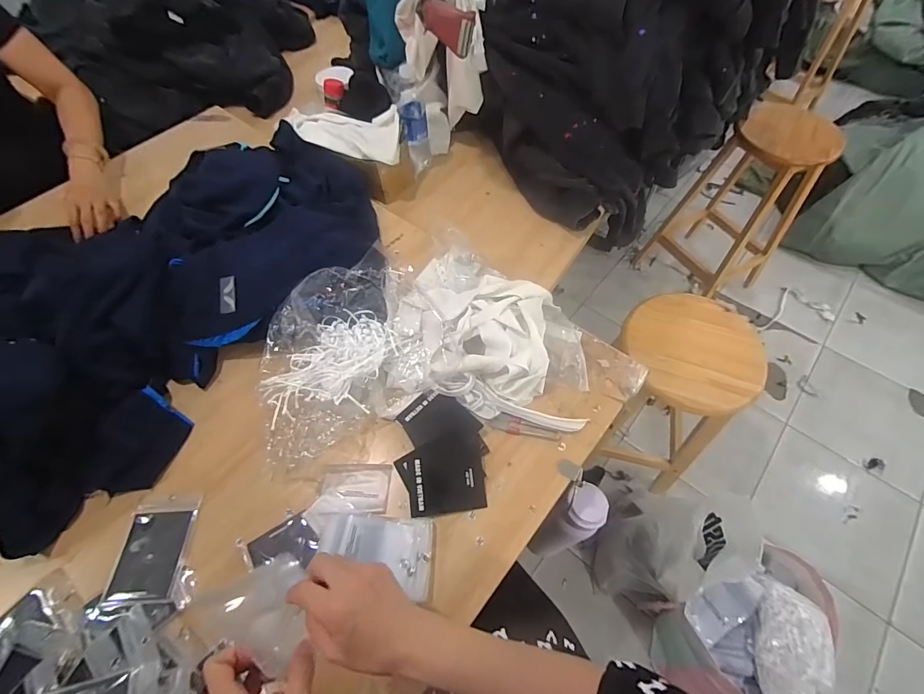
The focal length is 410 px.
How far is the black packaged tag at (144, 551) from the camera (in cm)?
52.0
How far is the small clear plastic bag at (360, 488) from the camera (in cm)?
55.3
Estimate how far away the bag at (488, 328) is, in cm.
64.6
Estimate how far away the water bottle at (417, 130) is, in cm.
89.9
